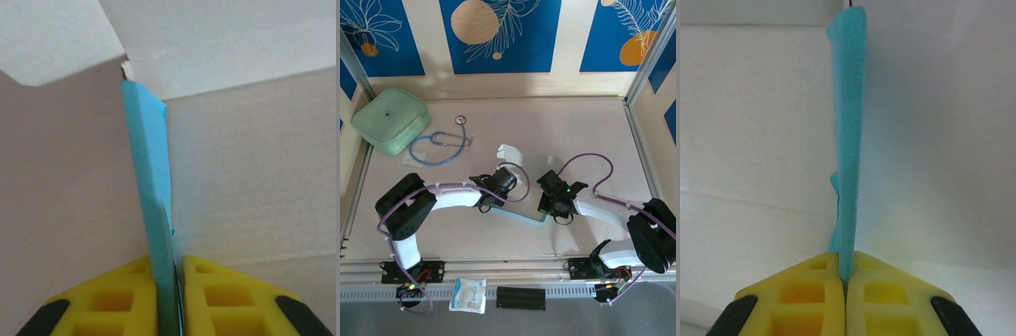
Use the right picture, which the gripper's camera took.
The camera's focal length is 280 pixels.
Who's closer to the camera, the surface at [786, 293] or the surface at [715, 95]?
[A] the surface at [715, 95]
[B] the surface at [786, 293]
=> B
The surface at [766, 229] further away than the surface at [936, 24]?
[A] No
[B] Yes
=> B
Tell me how far it is between the surface at [863, 302] and the surface at [888, 18].
[A] 5 centimeters
[B] 8 centimeters
=> B
What's the z-distance of the surface at [976, 283] from the camera?
[A] 10 centimeters
[B] 5 centimeters
=> A
